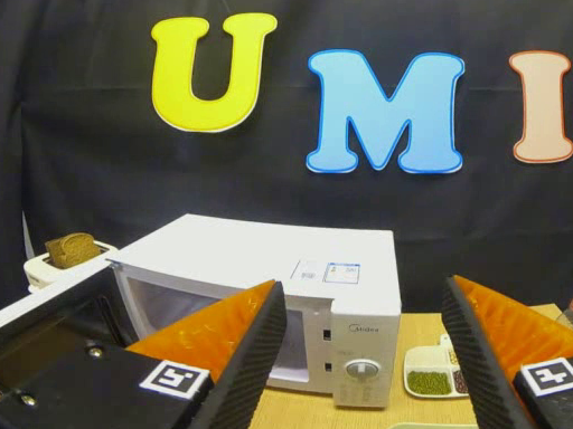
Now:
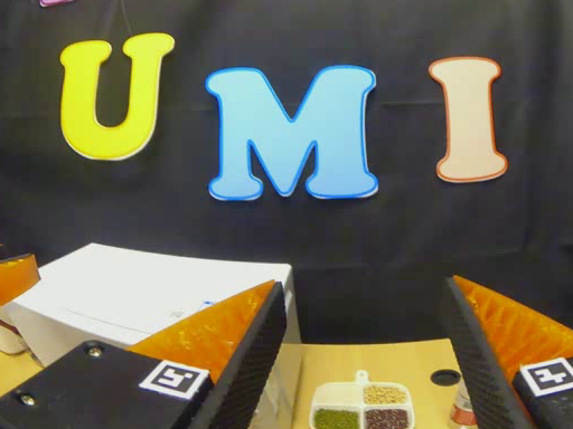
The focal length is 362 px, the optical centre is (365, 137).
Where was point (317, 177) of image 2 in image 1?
[408, 153]
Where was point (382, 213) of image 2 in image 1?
[464, 189]
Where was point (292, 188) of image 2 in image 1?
[385, 162]
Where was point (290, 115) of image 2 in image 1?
[387, 95]
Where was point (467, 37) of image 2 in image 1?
[542, 33]
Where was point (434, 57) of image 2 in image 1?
[514, 49]
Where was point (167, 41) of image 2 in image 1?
[270, 21]
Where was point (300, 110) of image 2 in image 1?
[397, 90]
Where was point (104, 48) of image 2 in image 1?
[202, 25]
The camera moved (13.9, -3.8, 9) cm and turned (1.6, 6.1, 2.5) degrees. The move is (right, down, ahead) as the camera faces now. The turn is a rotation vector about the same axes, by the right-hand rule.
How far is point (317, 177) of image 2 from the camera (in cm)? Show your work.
Match in image 1: (408, 153)
Lens distortion: too large to triangulate
Depth by eye: about 88.1 cm
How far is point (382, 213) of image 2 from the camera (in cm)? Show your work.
Match in image 1: (464, 189)
Lens distortion: too large to triangulate
Depth by eye: about 91.0 cm
